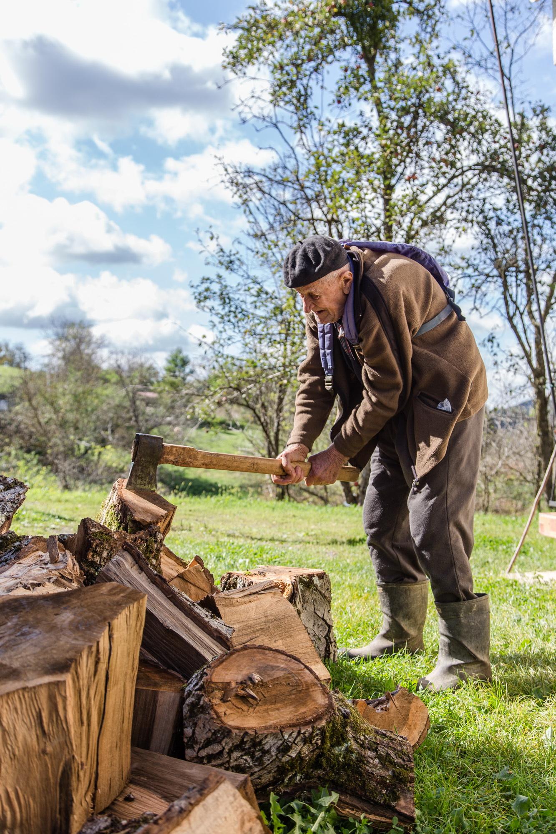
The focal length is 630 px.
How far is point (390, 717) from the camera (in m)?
2.13
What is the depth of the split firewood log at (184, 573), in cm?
266.2
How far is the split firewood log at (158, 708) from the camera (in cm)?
169.9
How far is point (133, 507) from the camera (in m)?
2.59
